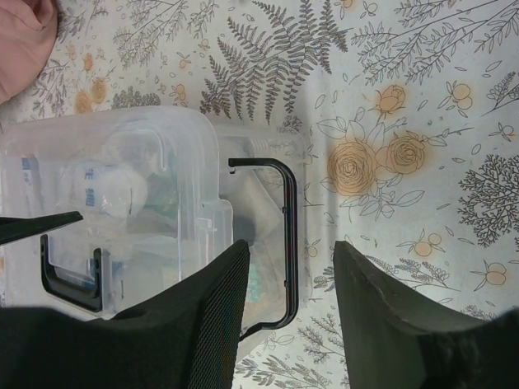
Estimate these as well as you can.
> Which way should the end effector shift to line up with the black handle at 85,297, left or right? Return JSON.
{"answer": "left"}
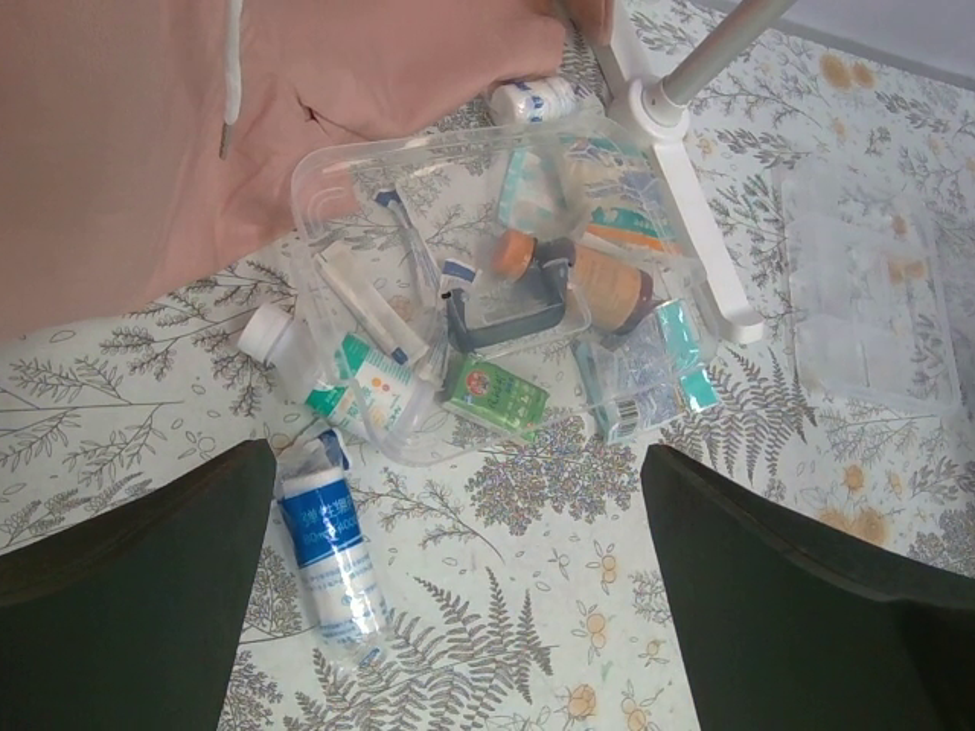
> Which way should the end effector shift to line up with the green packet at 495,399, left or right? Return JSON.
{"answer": "right"}
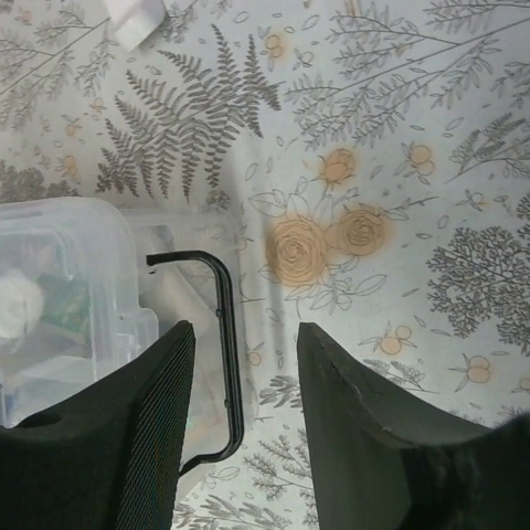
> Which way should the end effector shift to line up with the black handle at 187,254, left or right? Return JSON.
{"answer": "left"}
